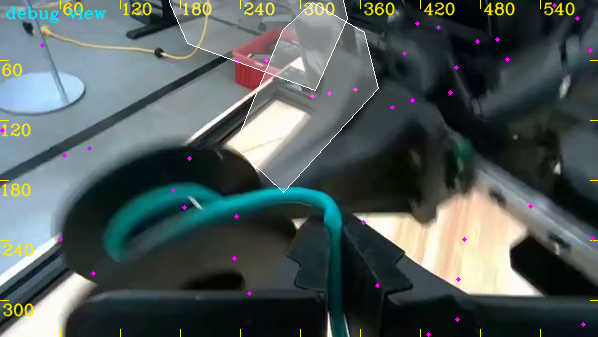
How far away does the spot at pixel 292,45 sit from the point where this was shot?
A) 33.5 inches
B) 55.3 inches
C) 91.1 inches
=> C)
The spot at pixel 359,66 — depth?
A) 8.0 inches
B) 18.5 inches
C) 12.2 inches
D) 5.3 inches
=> D)
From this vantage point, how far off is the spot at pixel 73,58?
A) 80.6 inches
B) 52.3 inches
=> A)
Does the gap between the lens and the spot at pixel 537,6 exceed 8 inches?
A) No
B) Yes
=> A)
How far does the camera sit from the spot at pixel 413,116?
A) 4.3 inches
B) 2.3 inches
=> A)
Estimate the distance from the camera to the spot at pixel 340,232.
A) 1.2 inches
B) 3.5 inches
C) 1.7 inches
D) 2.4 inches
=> B)
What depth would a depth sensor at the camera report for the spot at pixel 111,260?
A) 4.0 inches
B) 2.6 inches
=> A)
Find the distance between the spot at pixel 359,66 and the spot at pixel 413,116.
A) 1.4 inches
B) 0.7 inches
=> A)
